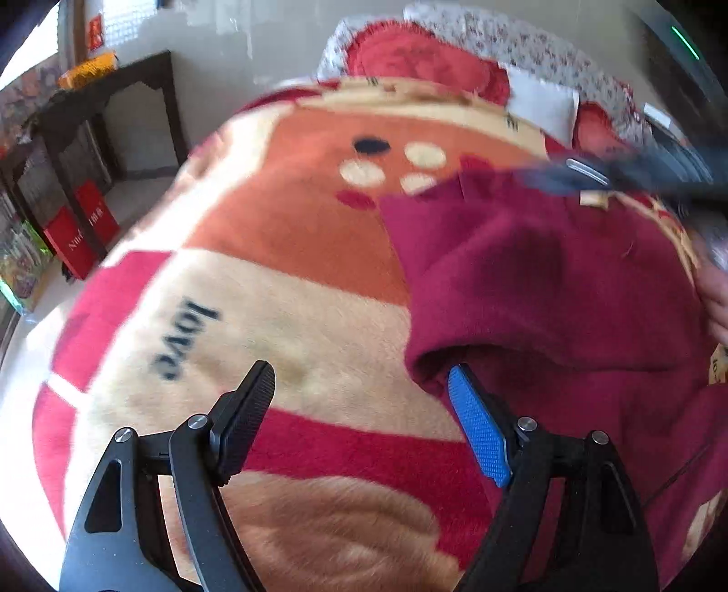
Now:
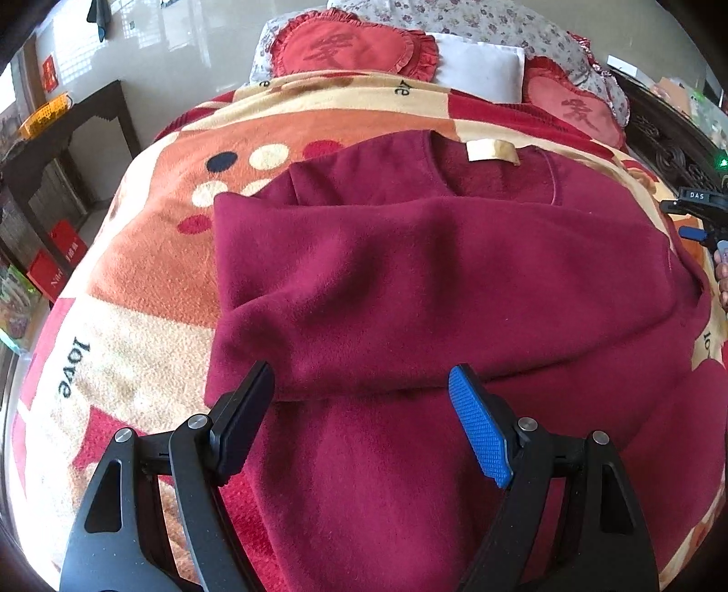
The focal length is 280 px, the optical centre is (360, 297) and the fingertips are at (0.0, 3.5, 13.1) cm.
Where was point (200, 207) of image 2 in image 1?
[353, 184]
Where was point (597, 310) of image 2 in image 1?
[648, 329]
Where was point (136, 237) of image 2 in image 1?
[276, 197]
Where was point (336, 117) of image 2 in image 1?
[474, 135]
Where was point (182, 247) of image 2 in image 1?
[349, 219]
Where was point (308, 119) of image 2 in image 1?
[450, 130]
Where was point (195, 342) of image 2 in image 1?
[394, 320]
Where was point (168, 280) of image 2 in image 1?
[342, 249]
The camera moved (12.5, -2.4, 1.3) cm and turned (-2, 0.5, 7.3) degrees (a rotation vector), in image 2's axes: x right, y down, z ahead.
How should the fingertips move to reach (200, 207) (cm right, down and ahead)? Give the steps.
In image 1: (353, 184)
Lens distortion: too large to triangulate
Estimated depth ≈ 21.1 cm
Right of the camera ≈ -14.2 cm
Down from the camera ≈ -8.0 cm
From the fingertips = (right, down, depth) - fingertips = (-14.2, -8.0, 21.1) - (0.0, 3.5, 13.1) = (-14.2, -11.5, 8.0) cm
Between the fingers? no
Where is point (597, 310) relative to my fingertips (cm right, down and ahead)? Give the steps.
In image 1: (648, 329)
Lens distortion: too large to triangulate
Estimated depth ≈ 13.8 cm
Right of the camera ≈ 15.9 cm
Down from the camera ≈ 0.9 cm
From the fingertips = (right, down, depth) - fingertips = (15.9, 0.9, 13.8) - (0.0, 3.5, 13.1) = (15.9, -2.6, 0.7) cm
Between the fingers? no
